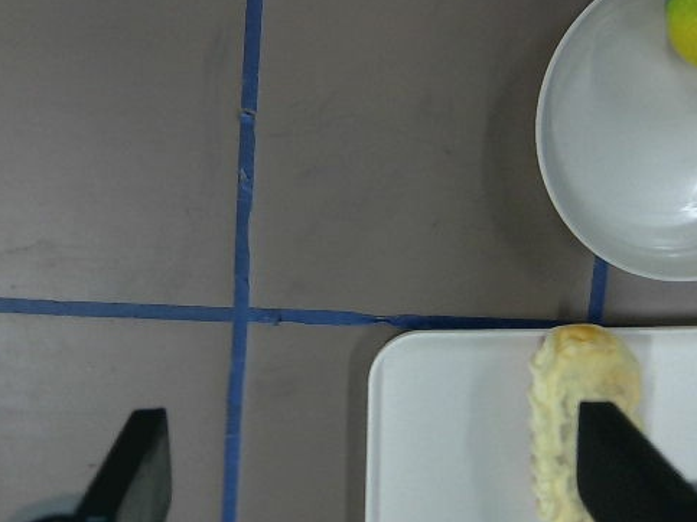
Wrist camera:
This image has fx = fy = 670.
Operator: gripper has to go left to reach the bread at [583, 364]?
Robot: No.
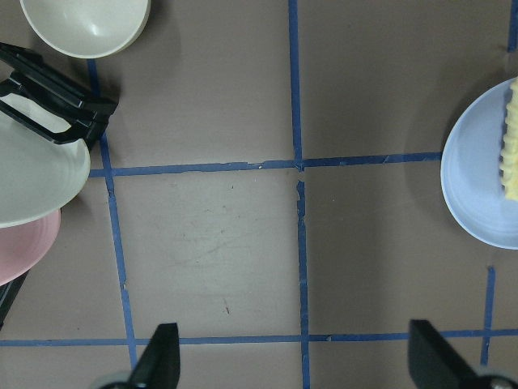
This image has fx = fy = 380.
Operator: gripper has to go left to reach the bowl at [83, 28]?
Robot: Yes.
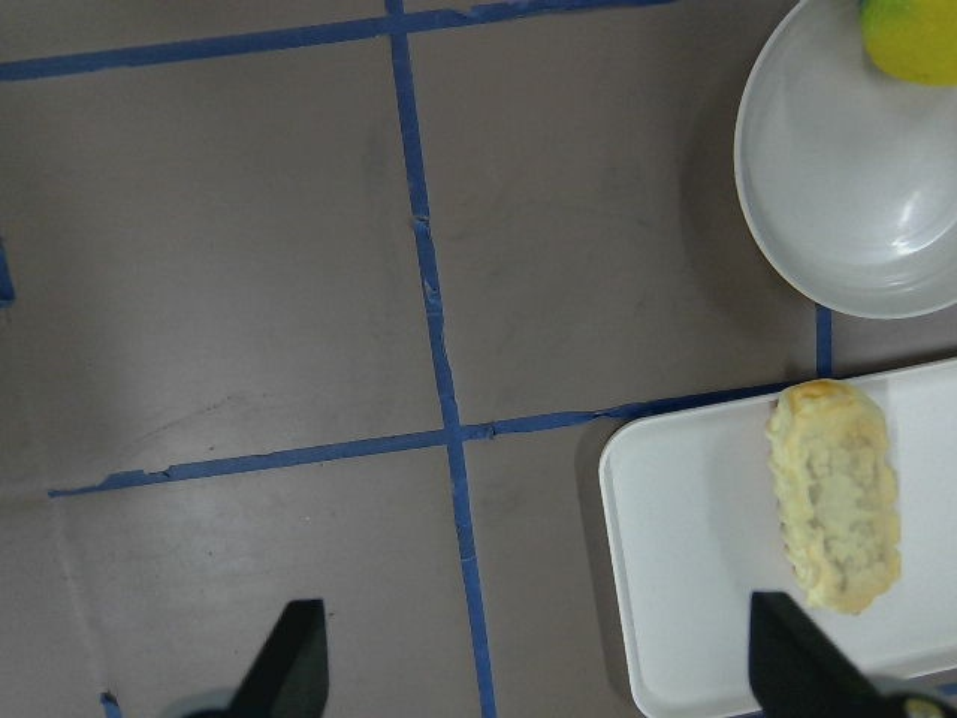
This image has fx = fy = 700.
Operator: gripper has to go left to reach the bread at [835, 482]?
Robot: No.
